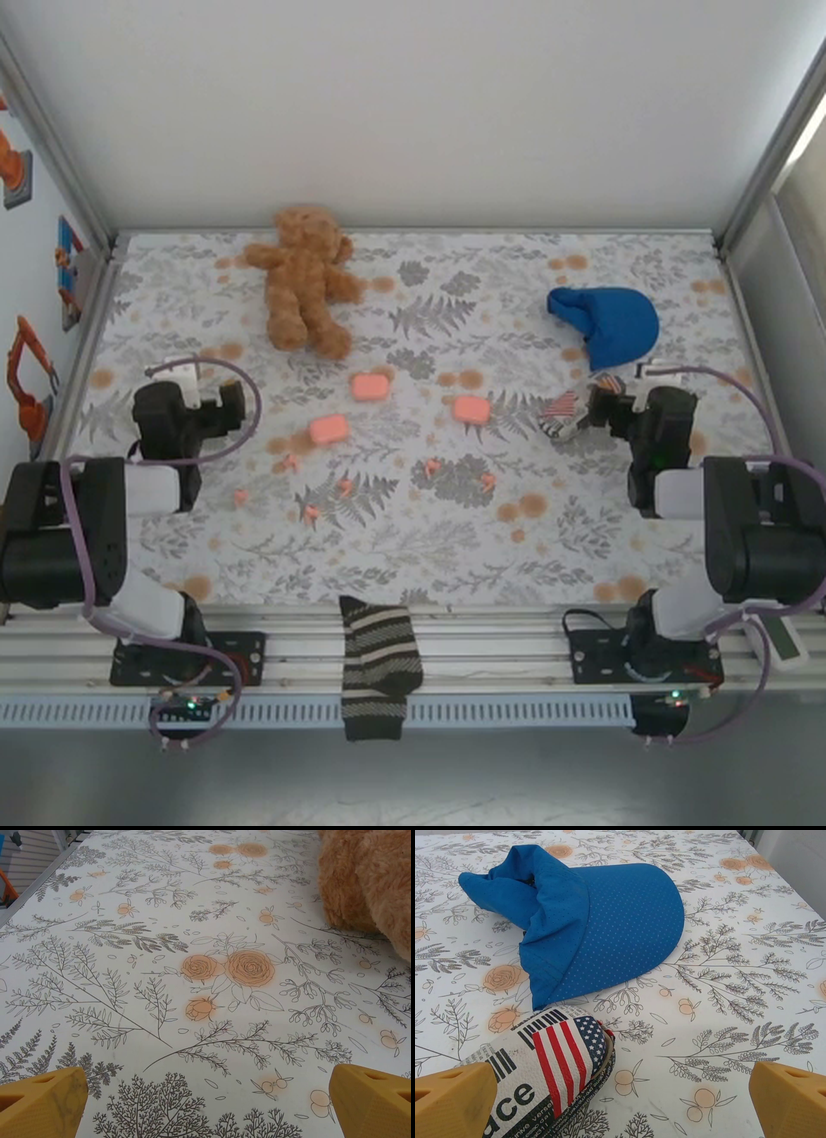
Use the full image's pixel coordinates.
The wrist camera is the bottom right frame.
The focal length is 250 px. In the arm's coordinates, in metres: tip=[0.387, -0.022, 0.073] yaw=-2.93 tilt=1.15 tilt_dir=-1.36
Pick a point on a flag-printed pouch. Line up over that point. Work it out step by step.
Flag-printed pouch: pixel (544, 1073)
Going straight down, the gripper lands at: (623, 1113)
Error right in the picture: about -0.037 m
Error up in the picture: about 0.010 m
Picture right, in the arm's axes = (cos(yaw), sin(yaw)) = (cos(-2.93), sin(-2.93)) = (-0.978, -0.210)
Picture up, in the arm's axes = (-sin(yaw), cos(yaw)) = (0.210, -0.978)
Move = error right * picture right + error up * picture up = -0.037 * (-0.978, -0.210) + 0.010 * (0.210, -0.978) = (0.038, -0.002) m
Goal = tip + move = (0.387, -0.022) + (0.038, -0.002) = (0.425, -0.024) m
Distance to move = sqrt(0.038^2 + (-0.002)^2) = 0.038 m
Lined up before moving (within 0.02 m)? 0.038 >= 0.02, so no
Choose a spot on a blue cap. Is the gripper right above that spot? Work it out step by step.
Blue cap: pixel (602, 919)
Going straight down, the gripper lands at: (623, 1113)
Error right in the picture: about -0.014 m
Error up in the picture: about 0.122 m
Picture right, in the arm's axes = (cos(yaw), sin(yaw)) = (cos(-2.93), sin(-2.93)) = (-0.978, -0.210)
Picture up, in the arm's axes = (-sin(yaw), cos(yaw)) = (0.210, -0.978)
Move = error right * picture right + error up * picture up = -0.014 * (-0.978, -0.210) + 0.122 * (0.210, -0.978) = (0.039, -0.116) m
Goal = tip + move = (0.387, -0.022) + (0.039, -0.116) = (0.426, -0.138) m
Distance to move = sqrt(0.039^2 + (-0.116)^2) = 0.122 m
Lined up (within 0.02 m)? 0.122 >= 0.02, so no
